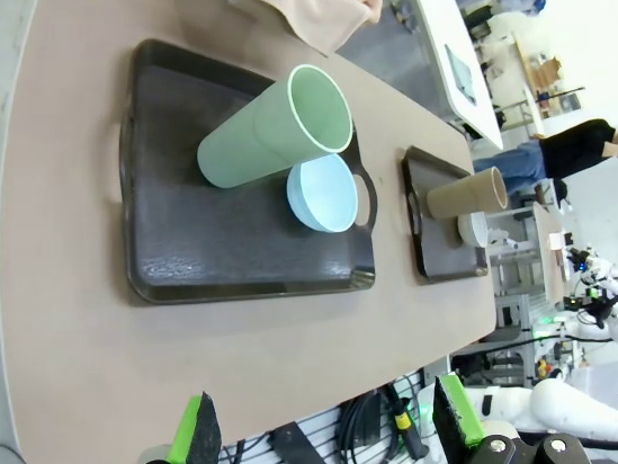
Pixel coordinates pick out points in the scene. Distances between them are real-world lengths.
The distance separating the point at column 145, row 371 and the point at column 472, row 110 is roughly 53.8 inches.
Between the point at column 399, row 81 and the point at column 145, row 371, the greater distance from the camera belongs to the point at column 399, row 81.
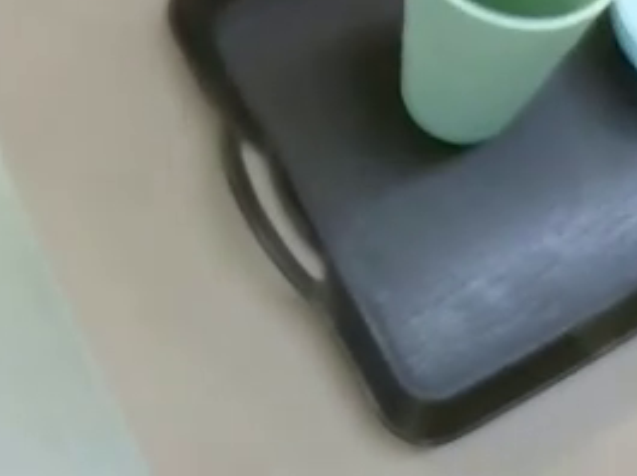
The distance separating the point at column 614, row 210 and the point at column 126, row 212 is roughly 10.2 inches.
